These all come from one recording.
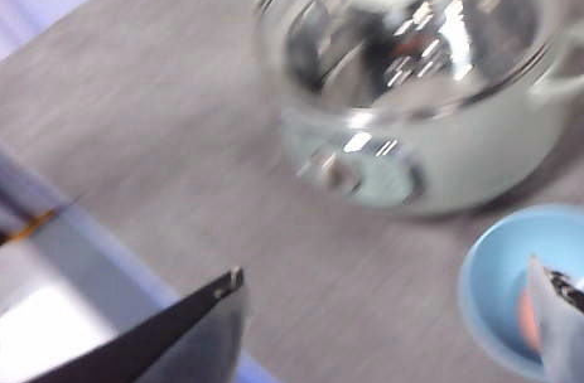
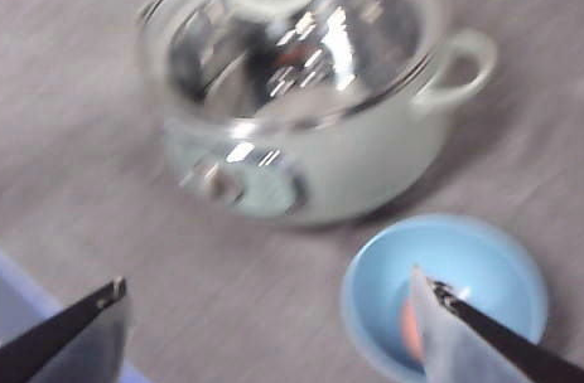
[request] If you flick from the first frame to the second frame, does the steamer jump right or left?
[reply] left
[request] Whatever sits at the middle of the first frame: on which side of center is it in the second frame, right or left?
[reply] left
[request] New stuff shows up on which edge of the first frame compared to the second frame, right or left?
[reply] left
